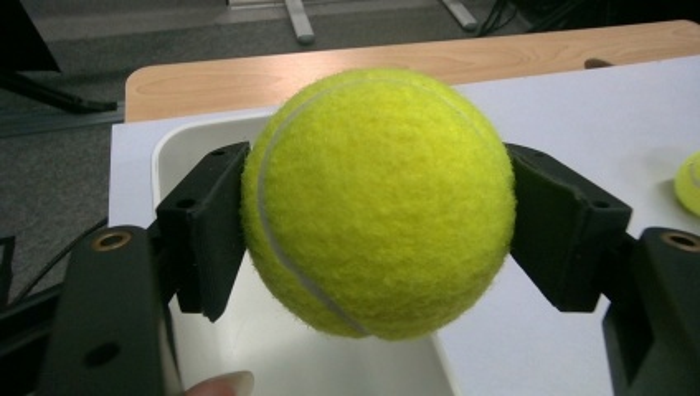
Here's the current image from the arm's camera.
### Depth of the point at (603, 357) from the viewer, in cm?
23.4 cm.

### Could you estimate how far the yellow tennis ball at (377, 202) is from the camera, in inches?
The depth is 3.0 in.

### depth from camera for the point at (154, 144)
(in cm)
Approximately 28.6 cm.

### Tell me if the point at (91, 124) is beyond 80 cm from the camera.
Yes.

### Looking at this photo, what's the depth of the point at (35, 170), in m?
Close to 1.008 m.

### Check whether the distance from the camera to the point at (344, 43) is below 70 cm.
No.

